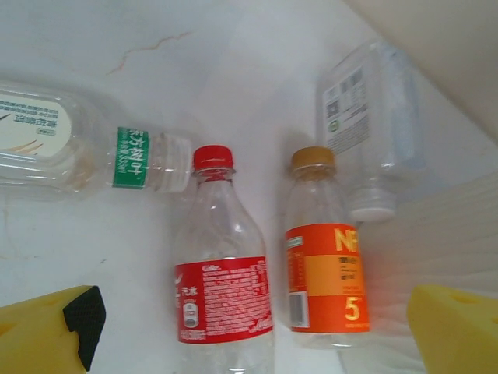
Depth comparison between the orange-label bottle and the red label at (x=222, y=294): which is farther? orange-label bottle
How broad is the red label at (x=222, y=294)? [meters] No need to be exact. 0.06
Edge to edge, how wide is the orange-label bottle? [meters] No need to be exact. 0.05
